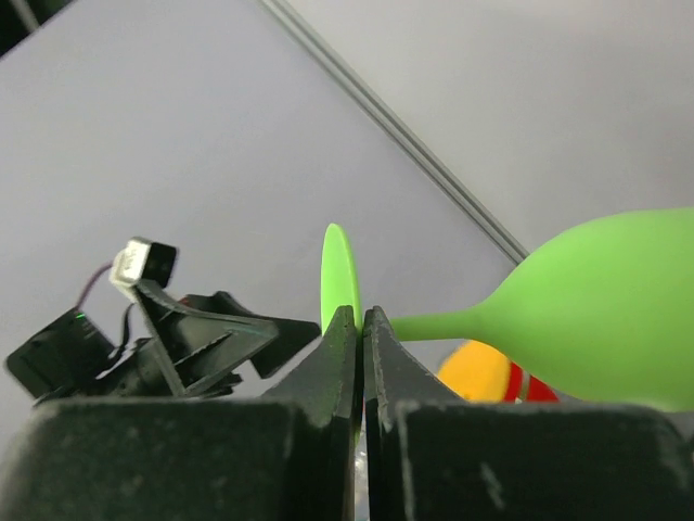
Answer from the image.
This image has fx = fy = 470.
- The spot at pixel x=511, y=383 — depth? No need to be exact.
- approximately 9 in
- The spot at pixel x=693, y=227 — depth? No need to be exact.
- approximately 6 in
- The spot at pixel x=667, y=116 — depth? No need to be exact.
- approximately 21 in
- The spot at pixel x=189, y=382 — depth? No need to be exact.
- approximately 14 in
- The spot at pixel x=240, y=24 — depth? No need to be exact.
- approximately 33 in
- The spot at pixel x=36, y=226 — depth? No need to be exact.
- approximately 29 in
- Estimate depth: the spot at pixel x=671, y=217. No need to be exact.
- approximately 7 in
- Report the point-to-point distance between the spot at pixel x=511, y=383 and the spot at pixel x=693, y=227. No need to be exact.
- approximately 5 in
